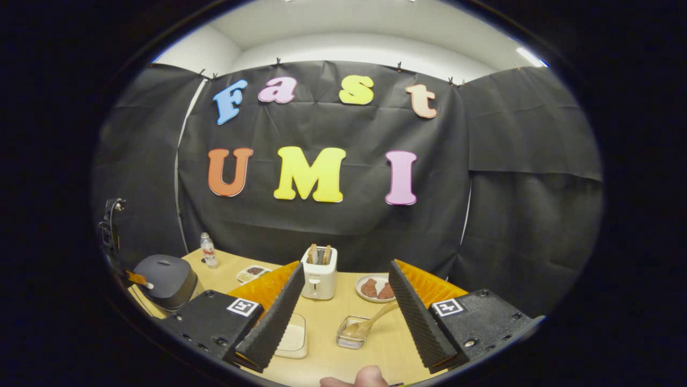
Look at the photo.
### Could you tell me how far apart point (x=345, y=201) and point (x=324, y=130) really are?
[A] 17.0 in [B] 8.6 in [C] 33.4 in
A

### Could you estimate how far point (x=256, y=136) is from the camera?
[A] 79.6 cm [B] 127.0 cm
A

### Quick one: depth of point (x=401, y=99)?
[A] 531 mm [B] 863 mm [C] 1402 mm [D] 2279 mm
B

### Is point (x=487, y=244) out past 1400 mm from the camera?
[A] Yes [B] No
B

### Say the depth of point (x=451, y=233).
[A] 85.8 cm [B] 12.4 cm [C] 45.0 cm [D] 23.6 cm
A

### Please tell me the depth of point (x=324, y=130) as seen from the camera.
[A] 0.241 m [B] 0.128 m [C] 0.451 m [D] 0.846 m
D

